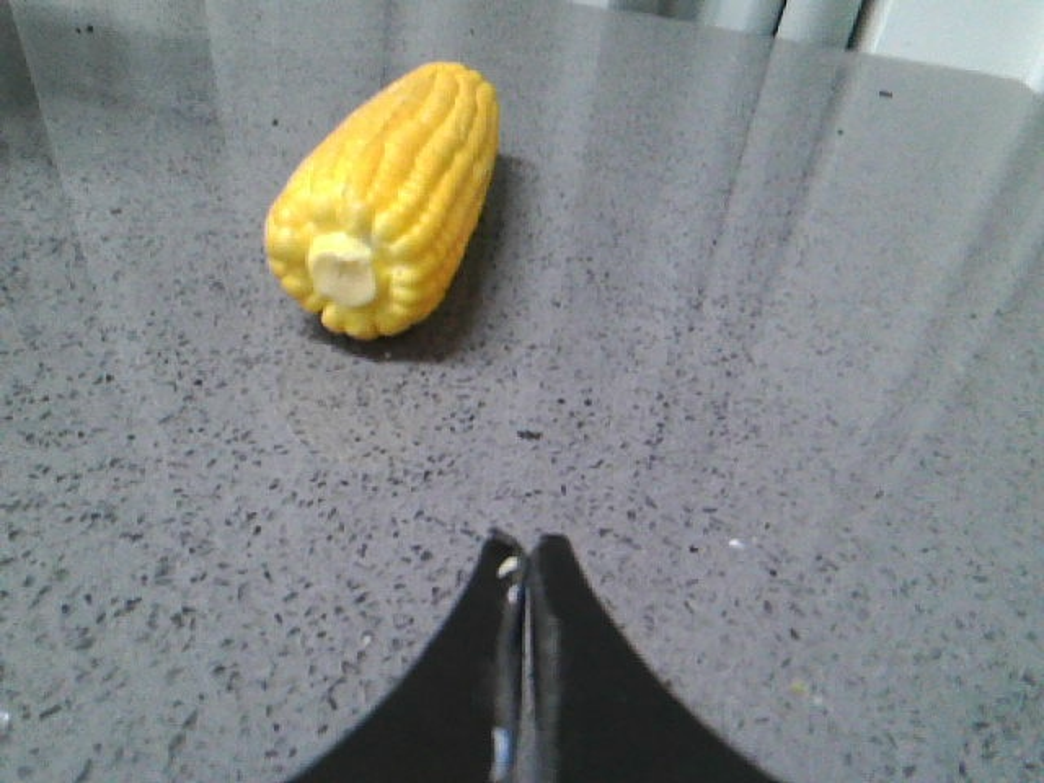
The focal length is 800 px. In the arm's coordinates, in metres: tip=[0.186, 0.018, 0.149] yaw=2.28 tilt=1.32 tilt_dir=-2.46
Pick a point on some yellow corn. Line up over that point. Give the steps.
Yellow corn: at (371, 221)
Spot straight below the gripper: (510, 747)
Offset right in the picture ≈ -0.040 m
Offset up in the picture ≈ 0.109 m
Picture right, in the arm's axes = (cos(yaw), sin(yaw)) = (cos(2.28), sin(2.28)) = (-0.651, 0.759)
Picture up, in the arm's axes = (-sin(yaw), cos(yaw)) = (-0.759, -0.651)
Move = offset right · picture right + offset up · picture up = -0.040 · (-0.651, 0.759) + 0.109 · (-0.759, -0.651) = (-0.057, -0.101) m
Target = tip + move = (0.186, 0.018) + (-0.057, -0.101) = (0.129, -0.083) m
Length of the move = √((-0.057)² + (-0.101)²) = 0.116 m
Lined up before the move (within 0.02 m)? 0.116 ≥ 0.02, so no
